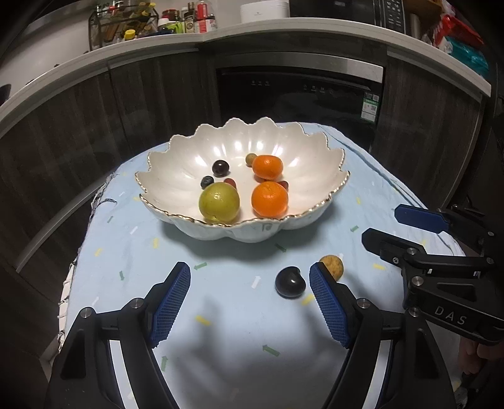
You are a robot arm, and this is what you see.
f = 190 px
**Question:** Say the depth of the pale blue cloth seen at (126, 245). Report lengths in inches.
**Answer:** I'd estimate 8.6 inches.

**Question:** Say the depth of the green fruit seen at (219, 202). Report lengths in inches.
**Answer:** I'd estimate 8.1 inches.

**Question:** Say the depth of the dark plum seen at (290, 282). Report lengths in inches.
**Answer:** I'd estimate 6.3 inches.

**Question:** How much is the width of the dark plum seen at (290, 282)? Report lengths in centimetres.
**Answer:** My estimate is 2.7 centimetres.

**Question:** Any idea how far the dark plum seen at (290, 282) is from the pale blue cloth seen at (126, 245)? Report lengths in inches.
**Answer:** That's roughly 8.2 inches.

